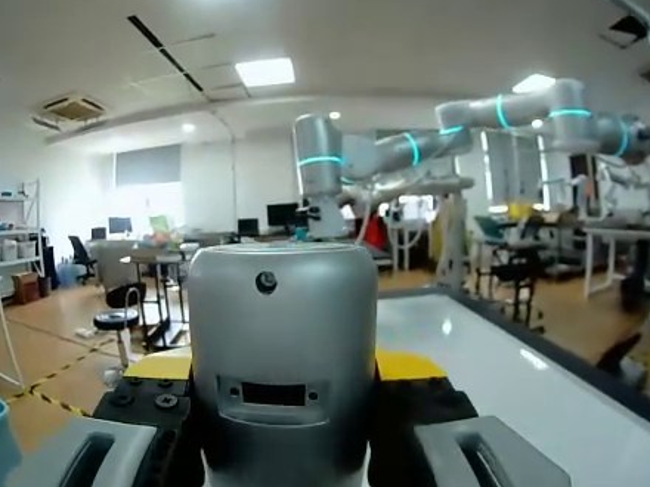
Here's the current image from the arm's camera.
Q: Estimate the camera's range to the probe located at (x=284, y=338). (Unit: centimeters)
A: Roughly 7.0cm from the viewpoint.
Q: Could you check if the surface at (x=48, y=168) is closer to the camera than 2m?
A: No
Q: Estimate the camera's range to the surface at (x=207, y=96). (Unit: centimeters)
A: Estimated at 357.3cm.
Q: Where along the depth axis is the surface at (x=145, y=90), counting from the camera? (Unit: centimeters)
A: 301.6cm, roughly.
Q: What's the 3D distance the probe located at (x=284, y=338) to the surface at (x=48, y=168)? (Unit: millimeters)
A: It's about 5723mm.
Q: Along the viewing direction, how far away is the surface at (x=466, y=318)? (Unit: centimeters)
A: Roughly 63.6cm from the viewpoint.
